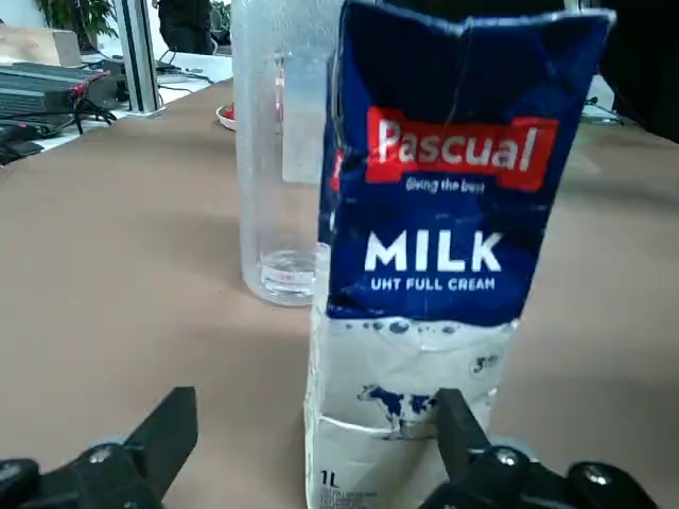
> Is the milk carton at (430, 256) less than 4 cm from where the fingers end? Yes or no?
no
